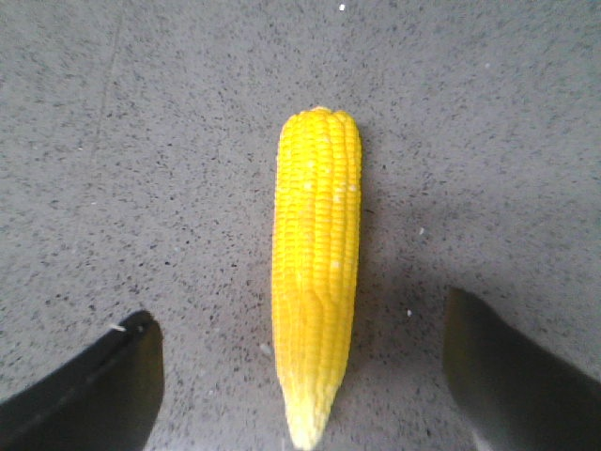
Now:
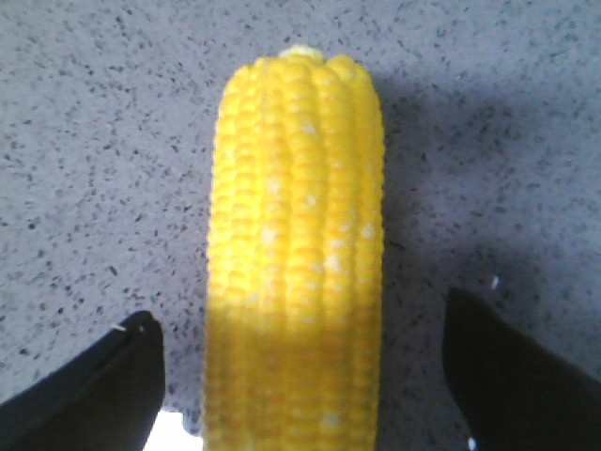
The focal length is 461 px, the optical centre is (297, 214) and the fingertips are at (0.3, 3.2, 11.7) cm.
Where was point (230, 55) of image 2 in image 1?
[280, 113]
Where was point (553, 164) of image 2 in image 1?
[453, 171]
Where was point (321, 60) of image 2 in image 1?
[331, 112]
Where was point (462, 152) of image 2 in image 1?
[404, 164]
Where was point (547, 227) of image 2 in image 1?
[450, 203]
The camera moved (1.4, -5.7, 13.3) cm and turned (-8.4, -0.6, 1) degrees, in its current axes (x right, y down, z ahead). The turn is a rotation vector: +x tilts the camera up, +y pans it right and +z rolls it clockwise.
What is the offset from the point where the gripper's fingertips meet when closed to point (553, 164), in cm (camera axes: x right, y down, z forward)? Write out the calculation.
In image 1: (453, 171)
Lens distortion: small
Corrected for the turn = (453, 171) rotated by (8.4, 0.6, -1) degrees = (461, 98)
Shift in x = 461 - 553 = -92 px
Pixels from centre = 461 - 297 = 164 px
Depth = (focal length × move right - pixels from centre × move ahead) / shift = (461 × 1.4 - 164 × 13.3) / (-92) = (645.4 - 2181.2) / (-92) = -1535.8 / (-92) = 16.7 cm
Right of the camera = (x - centre x) × depth / focal length = (553 - 297) × 16.7 / 461 = 9.3 cm
Down from the camera = (y - centre y) × depth / focal length = (164 - 214) × 16.7 / 461 = -1.8 cm
Offset = (right, down, depth) - fingertips = (9.3, -1.8, 16.7) - (0.3, 3.2, 11.7) = (9.0, -5.0, 5.0) cm
If I closed now, would that point be between the fingertips? no
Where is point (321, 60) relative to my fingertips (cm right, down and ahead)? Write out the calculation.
In image 1: (331, 112)
Lens distortion: small
Corrected for the turn = (331, 112) rotated by (8.4, 0.6, -1) degrees = (335, 37)
Shift in y = 37 - 60 = -23 px
Pixels from centre = 37 - 214 = -177 px
Depth = (focal length × move down - pixels from centre × move ahead) / shift = (461 × (-5.7) - (-177) × 13.3) / (-23) = (-2627.7 - (-2354.1)) / (-23) = -273.6 / (-23) = 11.9 cm
Right of the camera = (x - centre x) × depth / focal length = (321 - 297) × 11.9 / 461 = 0.6 cm
Down from the camera = (y - centre y) × depth / focal length = (60 - 214) × 11.9 / 461 = -4.0 cm
Offset = (right, down, depth) - fingertips = (0.6, -4.0, 11.9) - (0.3, 3.2, 11.7) = (0.3, -7.2, 0.2) cm
If I closed now, would that point be between the fingertips? no
